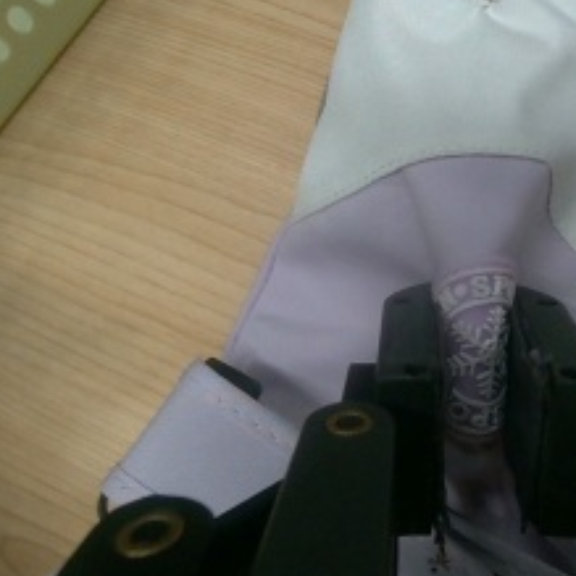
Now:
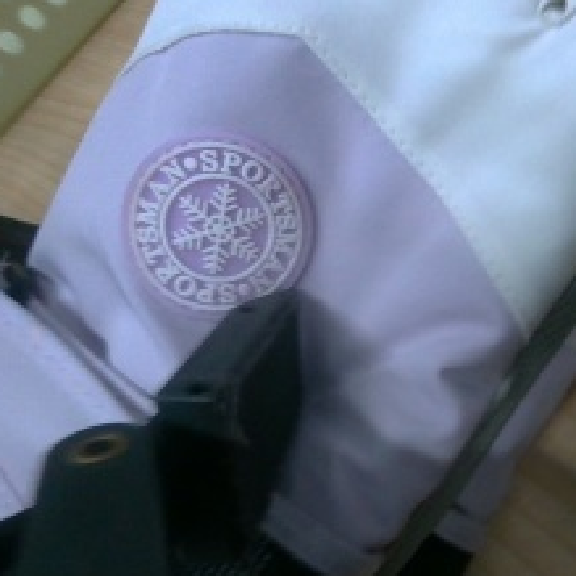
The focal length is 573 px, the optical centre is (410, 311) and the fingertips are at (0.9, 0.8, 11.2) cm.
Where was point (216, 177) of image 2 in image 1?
[489, 301]
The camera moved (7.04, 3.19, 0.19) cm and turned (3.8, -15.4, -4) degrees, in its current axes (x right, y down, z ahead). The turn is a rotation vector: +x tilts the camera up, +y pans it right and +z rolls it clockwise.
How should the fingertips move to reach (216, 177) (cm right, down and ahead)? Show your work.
Same point in image 1: (489, 301)
Lens distortion: small
Corrected for the turn = (489, 301) rotated by (-3.8, 15.4, 4) degrees = (656, 352)
Parallax in x = 656 - 216 = 440 px
Pixels from centre = 656 - 410 = 246 px
Depth = (focal length * move right - pixels from centre * move ahead) / parallax = (573 * 7.04 - 246 * 0.19) / 440 = (4033.92 - 46.74) / 440 = 3987.18 / 440 = 9.1 cm
Right of the camera = (x - centre x) * depth / focal length = (216 - 410) * 9.1 / 573 = -3.1 cm
Down from the camera = (y - centre y) * depth / focal length = (177 - 311) * 9.1 / 573 = -2.1 cm
Offset = (right, down, depth) - fingertips = (-3.1, -2.1, 9.1) - (0.9, 0.8, 11.2) = (-4.0, -2.9, -2.1) cm
Is that point where the fingertips would close? no
